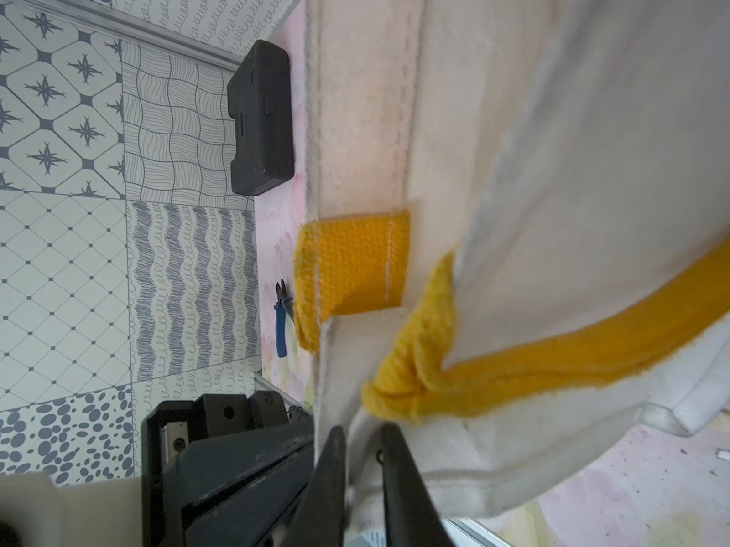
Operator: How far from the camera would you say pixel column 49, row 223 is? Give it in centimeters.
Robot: 54.3cm
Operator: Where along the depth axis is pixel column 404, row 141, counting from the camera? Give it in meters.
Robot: 0.084m
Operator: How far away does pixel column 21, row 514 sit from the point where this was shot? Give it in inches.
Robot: 3.1in
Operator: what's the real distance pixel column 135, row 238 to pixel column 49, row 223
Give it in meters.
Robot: 0.128m
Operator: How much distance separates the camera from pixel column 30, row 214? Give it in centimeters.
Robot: 52.8cm
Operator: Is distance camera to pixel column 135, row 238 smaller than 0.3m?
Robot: no
